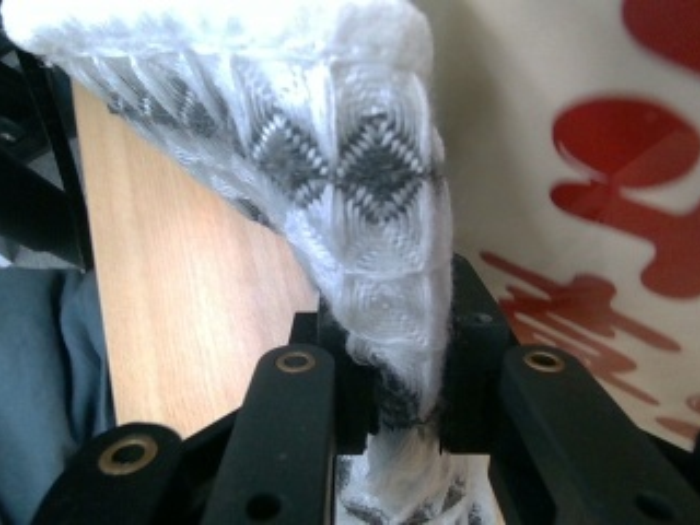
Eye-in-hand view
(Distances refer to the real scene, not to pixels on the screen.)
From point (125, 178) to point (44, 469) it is 131 mm.
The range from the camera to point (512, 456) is 72 mm.
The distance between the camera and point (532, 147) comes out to 76 mm.
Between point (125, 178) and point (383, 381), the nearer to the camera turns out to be point (383, 381).
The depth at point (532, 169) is 81 mm.
